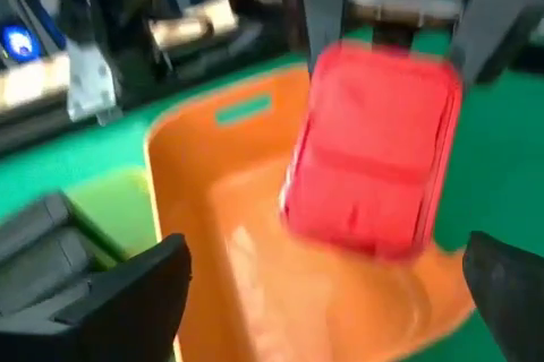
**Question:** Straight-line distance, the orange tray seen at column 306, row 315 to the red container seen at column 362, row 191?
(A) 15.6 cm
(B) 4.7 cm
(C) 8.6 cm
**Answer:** (A)

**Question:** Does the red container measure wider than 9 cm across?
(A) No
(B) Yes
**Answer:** (A)

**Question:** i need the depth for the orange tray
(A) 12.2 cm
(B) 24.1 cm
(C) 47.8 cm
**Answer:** (B)

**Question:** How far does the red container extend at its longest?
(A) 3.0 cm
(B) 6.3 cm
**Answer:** (B)

